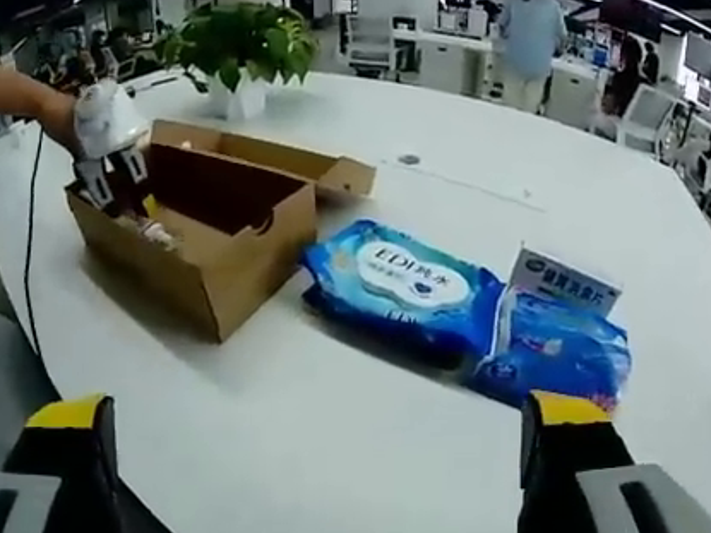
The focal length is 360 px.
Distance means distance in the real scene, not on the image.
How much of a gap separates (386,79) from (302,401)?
3.589m

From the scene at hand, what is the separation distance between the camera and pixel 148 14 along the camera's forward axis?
4.419 m

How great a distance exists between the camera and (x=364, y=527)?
7.68 inches

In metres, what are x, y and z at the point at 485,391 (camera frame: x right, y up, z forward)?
(0.109, -0.104, 0.273)

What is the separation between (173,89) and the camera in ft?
3.563

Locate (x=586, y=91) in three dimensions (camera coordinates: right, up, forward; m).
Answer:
(1.896, 1.330, 2.201)

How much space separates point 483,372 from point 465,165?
43.3 centimetres

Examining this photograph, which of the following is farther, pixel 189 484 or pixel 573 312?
pixel 573 312

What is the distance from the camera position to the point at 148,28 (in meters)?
4.559

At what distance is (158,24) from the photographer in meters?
4.613

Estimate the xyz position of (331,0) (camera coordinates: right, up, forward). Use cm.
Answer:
(-28.1, 434.9, 476.4)

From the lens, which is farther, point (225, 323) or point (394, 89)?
point (394, 89)

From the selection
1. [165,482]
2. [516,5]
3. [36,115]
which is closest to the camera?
[165,482]

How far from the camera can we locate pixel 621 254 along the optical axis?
0.425 meters

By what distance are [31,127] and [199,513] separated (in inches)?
63.62

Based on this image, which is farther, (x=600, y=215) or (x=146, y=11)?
(x=146, y=11)

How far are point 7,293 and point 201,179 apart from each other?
328 millimetres

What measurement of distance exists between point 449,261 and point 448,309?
70 millimetres

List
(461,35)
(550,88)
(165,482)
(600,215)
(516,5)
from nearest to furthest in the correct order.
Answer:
(165,482) → (600,215) → (516,5) → (550,88) → (461,35)

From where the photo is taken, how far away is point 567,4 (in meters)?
3.846

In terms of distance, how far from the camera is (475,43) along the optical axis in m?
2.732

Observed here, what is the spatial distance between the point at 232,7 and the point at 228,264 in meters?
0.628

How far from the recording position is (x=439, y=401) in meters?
0.271
